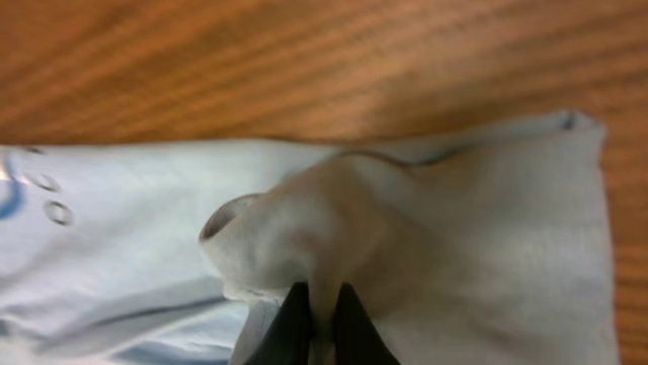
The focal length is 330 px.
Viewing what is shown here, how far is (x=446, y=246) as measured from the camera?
0.125m

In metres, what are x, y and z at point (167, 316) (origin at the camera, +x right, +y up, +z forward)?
(-0.078, -0.069, 0.165)

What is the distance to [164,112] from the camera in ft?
0.505

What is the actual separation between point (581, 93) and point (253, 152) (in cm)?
12.3

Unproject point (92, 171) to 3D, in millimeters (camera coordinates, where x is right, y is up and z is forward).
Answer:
(-113, 5, 161)

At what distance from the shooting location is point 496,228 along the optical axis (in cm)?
11.9

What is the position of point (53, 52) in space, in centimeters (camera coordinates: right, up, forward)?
(-13.6, 6.5, 16.5)

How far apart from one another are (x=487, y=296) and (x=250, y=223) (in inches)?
3.78

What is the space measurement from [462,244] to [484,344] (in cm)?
4.2

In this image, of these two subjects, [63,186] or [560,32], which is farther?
[63,186]

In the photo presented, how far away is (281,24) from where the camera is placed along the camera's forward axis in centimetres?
13.2

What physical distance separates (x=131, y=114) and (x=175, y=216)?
5.5 centimetres

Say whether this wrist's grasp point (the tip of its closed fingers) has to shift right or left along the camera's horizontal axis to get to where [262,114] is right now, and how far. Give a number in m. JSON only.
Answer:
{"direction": "left", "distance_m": 0.025}

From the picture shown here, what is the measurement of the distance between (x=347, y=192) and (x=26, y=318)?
20.8cm

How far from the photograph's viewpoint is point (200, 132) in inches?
5.93

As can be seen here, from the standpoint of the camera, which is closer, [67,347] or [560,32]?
[560,32]

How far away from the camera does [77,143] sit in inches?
6.77

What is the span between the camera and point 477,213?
11.9cm

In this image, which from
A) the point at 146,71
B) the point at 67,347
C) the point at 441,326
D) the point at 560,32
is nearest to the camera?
the point at 560,32

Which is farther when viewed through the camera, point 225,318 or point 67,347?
point 67,347

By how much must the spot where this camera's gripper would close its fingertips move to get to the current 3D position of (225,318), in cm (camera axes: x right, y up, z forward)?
(-4.5, -3.1, 6.1)

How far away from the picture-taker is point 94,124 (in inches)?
6.56

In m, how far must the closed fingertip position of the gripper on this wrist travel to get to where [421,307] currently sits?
0.055

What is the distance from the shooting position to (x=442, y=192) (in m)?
0.121

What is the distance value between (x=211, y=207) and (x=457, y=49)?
0.120 meters

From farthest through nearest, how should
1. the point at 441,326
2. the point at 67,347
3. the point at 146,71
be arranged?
1. the point at 67,347
2. the point at 146,71
3. the point at 441,326

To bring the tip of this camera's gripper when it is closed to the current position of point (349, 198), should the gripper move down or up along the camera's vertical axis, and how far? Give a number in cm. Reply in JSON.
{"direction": "up", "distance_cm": 2.8}
